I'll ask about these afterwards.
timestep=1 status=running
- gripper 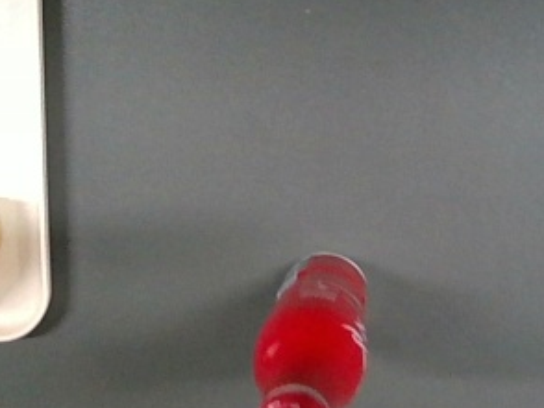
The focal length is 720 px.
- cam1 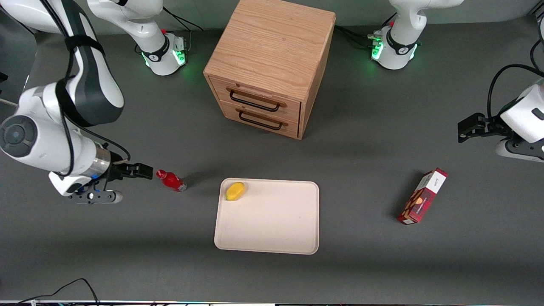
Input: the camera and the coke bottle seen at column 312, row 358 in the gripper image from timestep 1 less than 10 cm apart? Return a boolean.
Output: false
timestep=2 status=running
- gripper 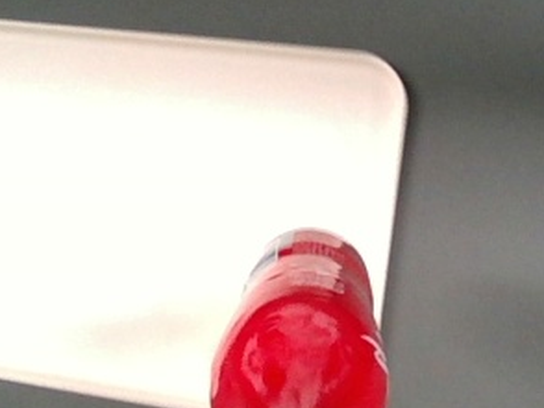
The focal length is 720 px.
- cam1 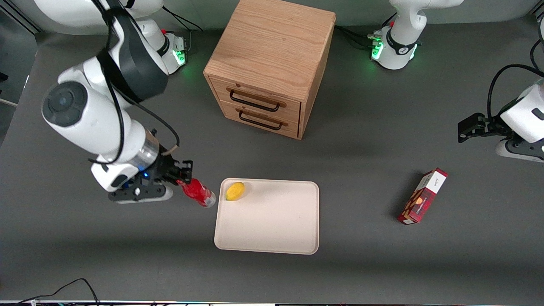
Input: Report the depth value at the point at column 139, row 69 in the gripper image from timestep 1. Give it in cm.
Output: 42.0 cm
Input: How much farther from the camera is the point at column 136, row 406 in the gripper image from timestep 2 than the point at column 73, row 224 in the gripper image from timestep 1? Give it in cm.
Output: 9.7 cm
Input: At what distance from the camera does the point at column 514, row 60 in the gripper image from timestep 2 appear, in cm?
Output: 47.6 cm
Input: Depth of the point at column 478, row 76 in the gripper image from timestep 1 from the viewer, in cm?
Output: 39.7 cm
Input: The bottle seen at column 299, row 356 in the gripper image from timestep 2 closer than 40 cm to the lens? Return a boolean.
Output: true
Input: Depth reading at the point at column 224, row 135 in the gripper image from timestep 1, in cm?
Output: 42.0 cm
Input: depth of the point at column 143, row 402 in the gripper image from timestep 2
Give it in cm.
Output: 53.6 cm
